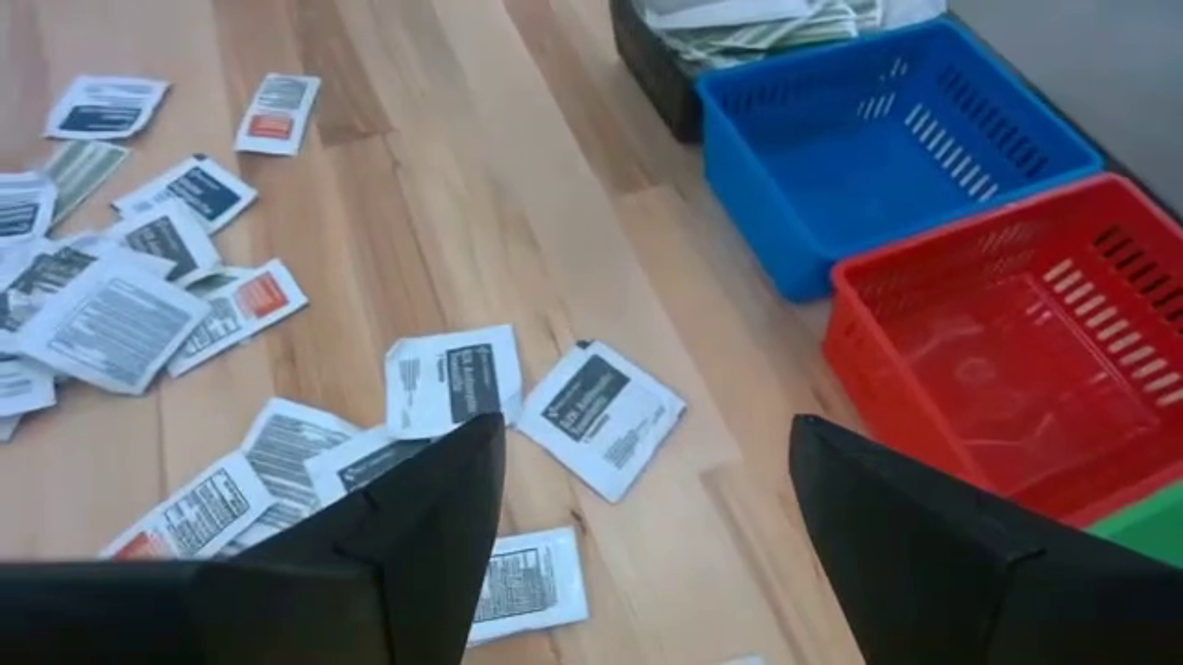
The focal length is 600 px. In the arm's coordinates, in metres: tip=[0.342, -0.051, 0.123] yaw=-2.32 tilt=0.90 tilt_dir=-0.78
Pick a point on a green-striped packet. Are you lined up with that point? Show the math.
Green-striped packet: at (84, 163)
Spot straight below the gripper: (607, 569)
Error right in the picture: about -0.269 m
Error up in the picture: about 0.194 m
Picture right, in the arm's axes = (cos(yaw), sin(yaw)) = (cos(-2.32), sin(-2.32)) = (-0.681, -0.732)
Picture up, in the arm's axes = (-sin(yaw), cos(yaw)) = (0.732, -0.681)
Move = error right * picture right + error up * picture up = -0.269 * (-0.681, -0.732) + 0.194 * (0.732, -0.681) = (0.325, 0.065) m
New position = tip + move = (0.342, -0.051) + (0.325, 0.065) = (0.667, 0.014) m
Length of the move = sqrt(0.325^2 + 0.065^2) = 0.331 m
Lined up (within 0.02 m)? 0.331 >= 0.02, so no
